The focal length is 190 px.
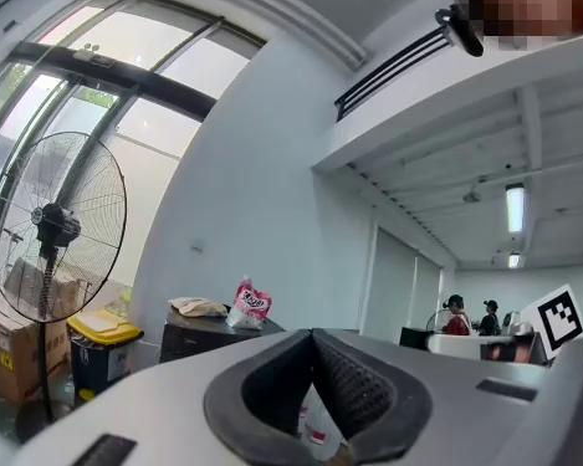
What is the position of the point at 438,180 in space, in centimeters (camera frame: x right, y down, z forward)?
(181.1, -68.2, 190.9)

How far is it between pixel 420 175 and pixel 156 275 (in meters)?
2.868

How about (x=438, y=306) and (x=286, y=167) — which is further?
(x=438, y=306)

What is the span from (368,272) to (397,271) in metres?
1.104

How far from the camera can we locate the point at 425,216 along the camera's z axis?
2.787 m

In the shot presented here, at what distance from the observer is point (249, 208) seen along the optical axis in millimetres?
1649

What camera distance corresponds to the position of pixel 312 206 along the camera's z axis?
200.0 cm

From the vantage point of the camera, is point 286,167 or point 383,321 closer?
point 286,167

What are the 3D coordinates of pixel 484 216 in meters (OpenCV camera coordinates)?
(3.065, -0.305, 2.129)

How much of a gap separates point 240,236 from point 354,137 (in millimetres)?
1311

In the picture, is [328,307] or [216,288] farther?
[328,307]

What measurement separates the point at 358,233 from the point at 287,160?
126.0 centimetres

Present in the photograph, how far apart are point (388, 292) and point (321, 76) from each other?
3620 mm

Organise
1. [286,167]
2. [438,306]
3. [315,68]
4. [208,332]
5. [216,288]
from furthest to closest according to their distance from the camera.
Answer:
1. [438,306]
2. [315,68]
3. [286,167]
4. [216,288]
5. [208,332]

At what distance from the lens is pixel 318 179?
209.0cm

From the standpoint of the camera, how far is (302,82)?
216.5cm

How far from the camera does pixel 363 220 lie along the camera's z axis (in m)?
2.426

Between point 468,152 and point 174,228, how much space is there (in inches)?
108.70

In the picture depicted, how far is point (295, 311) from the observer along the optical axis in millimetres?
1746

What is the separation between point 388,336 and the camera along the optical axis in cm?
269.6

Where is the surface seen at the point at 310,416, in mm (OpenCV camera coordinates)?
(94, 1245, 946)

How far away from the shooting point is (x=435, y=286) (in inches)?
158.57

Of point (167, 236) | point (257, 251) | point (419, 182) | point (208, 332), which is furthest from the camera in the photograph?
point (419, 182)
